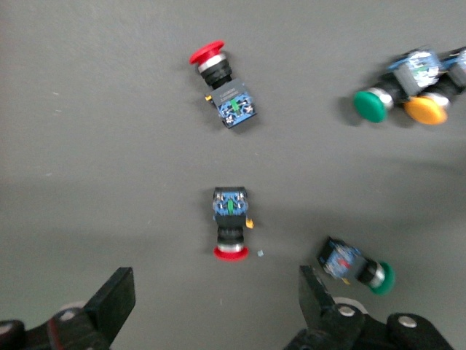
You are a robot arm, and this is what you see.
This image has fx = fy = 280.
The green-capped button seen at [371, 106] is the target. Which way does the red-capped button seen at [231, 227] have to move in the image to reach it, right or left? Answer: Right
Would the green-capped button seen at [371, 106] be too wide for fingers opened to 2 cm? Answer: Yes
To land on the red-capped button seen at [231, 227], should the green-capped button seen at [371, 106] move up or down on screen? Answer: Down
